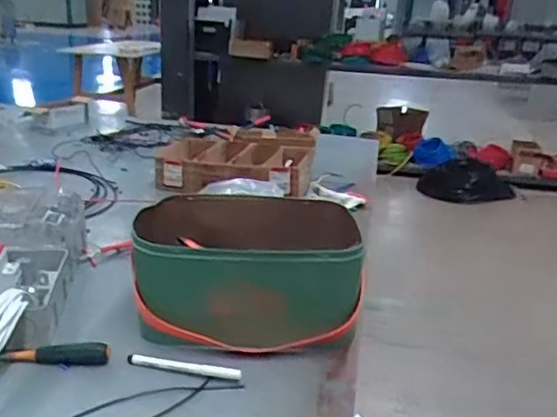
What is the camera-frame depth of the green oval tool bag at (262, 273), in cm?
81.8
